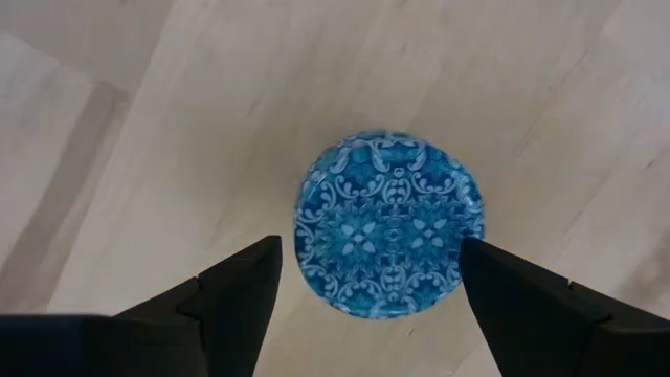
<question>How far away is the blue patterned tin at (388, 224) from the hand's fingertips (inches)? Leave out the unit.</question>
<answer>0.4</answer>
